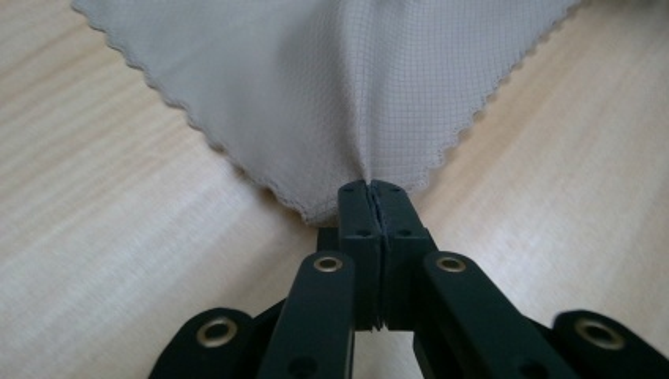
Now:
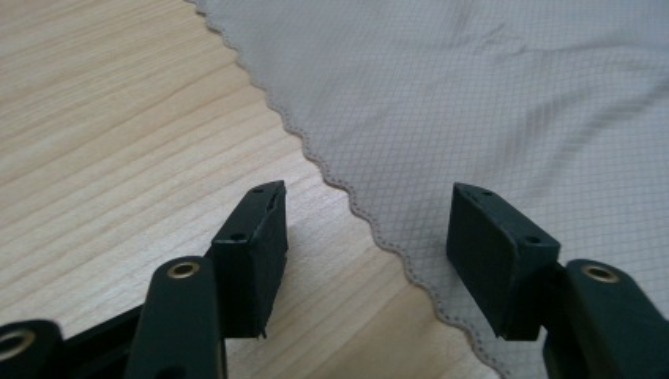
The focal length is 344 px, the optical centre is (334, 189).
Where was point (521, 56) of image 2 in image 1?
out of view
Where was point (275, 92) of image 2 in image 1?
[114, 34]
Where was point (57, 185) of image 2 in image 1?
out of view
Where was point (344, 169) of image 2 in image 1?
[185, 95]
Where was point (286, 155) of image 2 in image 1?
[130, 90]
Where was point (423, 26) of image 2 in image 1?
out of view
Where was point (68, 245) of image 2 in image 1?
out of view
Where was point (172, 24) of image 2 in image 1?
out of view
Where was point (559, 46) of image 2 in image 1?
out of view
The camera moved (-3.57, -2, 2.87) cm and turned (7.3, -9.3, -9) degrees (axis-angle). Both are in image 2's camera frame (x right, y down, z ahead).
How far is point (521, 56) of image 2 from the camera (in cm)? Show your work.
Match in image 1: out of view, so can't triangulate
Estimated depth ~ 15.4 cm
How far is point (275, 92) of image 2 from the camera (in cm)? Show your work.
Match in image 1: (114, 34)
Lens distortion: small
Corrected for the turn = (114, 34) rotated by (-7.3, 9.3, 9) degrees = (214, 70)
Shift in x = 214 - 275 = -61 px
Pixels from centre = 214 - 334 = -120 px
Depth = (focal length * move right - pixels from centre * move ahead) / shift = (344 * (-3.57) - (-120) * 2.87) / (-61) = (-1228.08 - (-344.4)) / (-61) = -883.68 / (-61) = 14.5 cm
